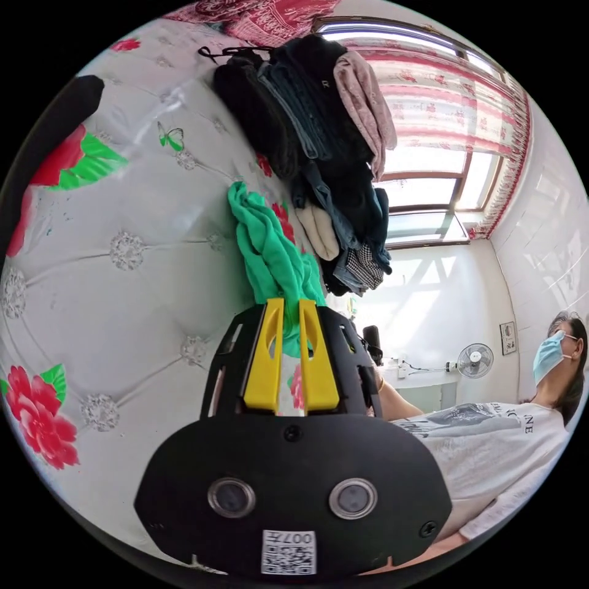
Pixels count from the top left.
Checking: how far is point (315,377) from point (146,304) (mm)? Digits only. 162
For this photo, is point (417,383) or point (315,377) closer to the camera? point (315,377)
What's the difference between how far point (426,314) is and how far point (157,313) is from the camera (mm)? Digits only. 1835
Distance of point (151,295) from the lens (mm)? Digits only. 131
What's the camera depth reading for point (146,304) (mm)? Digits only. 126
